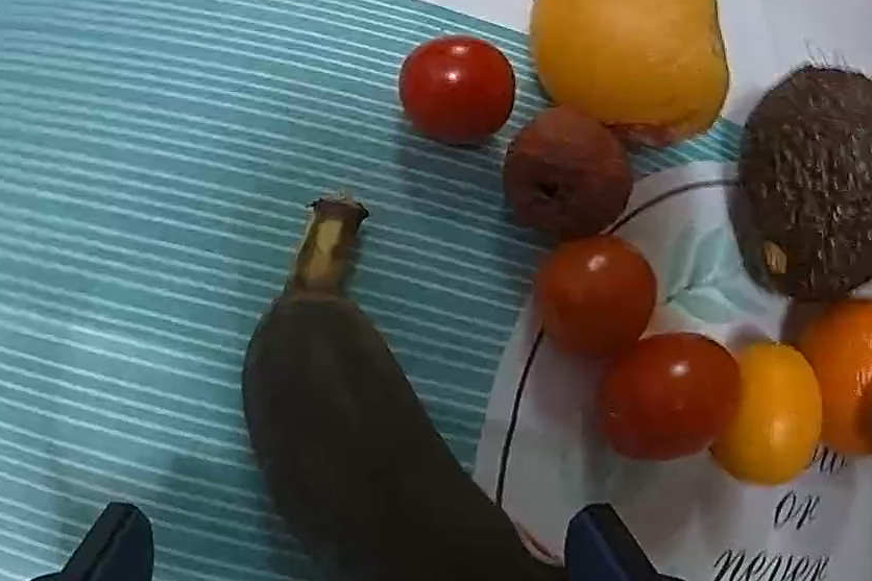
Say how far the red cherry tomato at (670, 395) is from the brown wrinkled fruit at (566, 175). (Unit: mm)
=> That's roughly 49mm.
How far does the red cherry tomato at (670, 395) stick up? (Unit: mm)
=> It's 26mm tall.
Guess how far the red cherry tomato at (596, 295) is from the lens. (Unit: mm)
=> Roughly 122mm.
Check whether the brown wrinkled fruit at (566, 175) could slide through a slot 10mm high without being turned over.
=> nope
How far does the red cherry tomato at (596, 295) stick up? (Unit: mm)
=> I'd say 21mm.
